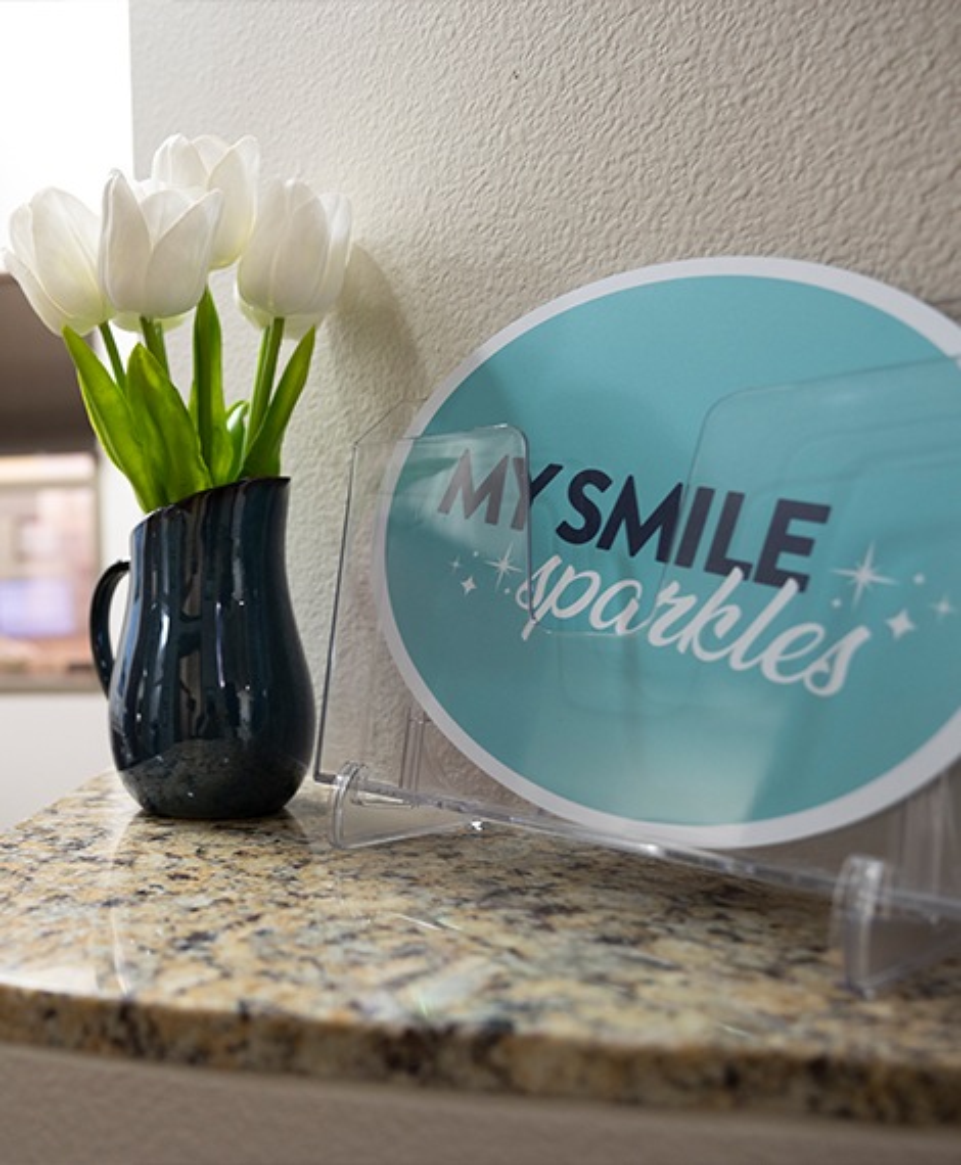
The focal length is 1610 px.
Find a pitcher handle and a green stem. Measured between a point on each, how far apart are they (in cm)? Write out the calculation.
Pitcher handle: at (105, 622), depth ≈ 76.6 cm
Green stem: at (264, 377), depth ≈ 72.8 cm
Difference in the image plane ≈ 13.8 cm
Depth difference = 76.6 − 72.8 = 3.8 cm
Distance = √(difference in the image plane² + depth difference²) = √(13.8² + 3.8²) = 14.3 cm
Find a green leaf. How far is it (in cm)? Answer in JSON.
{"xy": [211, 393], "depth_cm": 72.9}
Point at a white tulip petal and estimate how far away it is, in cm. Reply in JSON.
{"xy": [123, 246], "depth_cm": 66.4}
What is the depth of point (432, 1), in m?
0.744
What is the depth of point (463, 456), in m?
0.667
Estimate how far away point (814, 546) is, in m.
0.581
